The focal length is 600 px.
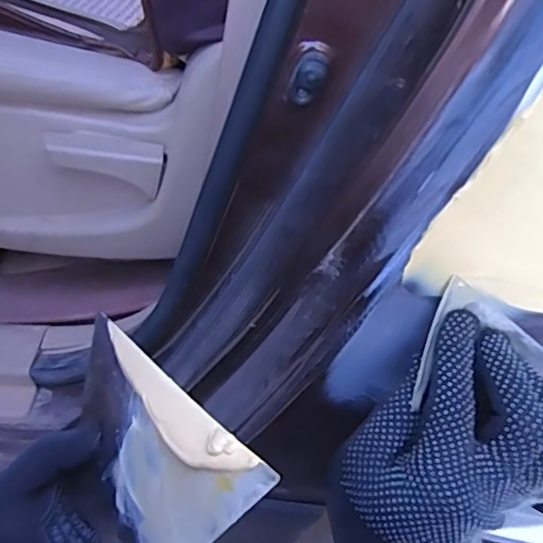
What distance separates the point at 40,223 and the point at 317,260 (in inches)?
15.18

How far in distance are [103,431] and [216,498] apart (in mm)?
102

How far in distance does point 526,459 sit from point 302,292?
164 mm

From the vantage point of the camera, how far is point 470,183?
0.961ft

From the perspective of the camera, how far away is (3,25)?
0.587m

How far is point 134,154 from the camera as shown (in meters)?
0.582

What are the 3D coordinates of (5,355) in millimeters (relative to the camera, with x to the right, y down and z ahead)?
(-301, 94, 659)

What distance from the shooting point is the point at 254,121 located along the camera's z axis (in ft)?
1.362

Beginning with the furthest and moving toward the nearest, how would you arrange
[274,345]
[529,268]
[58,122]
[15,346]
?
[15,346], [58,122], [274,345], [529,268]

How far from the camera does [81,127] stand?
579 millimetres

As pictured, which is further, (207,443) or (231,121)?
(231,121)

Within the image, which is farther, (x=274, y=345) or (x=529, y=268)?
(x=274, y=345)

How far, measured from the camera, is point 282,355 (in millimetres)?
425

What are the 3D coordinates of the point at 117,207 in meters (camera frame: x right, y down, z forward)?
(-0.163, -0.068, 0.628)

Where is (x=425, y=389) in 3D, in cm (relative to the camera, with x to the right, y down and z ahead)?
(8.3, 6.4, 32.2)

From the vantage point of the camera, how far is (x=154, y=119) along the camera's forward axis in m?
0.582

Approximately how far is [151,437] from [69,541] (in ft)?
0.304

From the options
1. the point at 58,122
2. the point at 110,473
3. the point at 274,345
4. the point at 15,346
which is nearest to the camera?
the point at 110,473

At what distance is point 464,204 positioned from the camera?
0.979 ft

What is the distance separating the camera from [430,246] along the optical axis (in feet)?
1.035

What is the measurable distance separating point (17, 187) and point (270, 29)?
14.56 inches

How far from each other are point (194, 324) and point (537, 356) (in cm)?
31.8

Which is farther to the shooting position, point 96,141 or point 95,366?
point 96,141
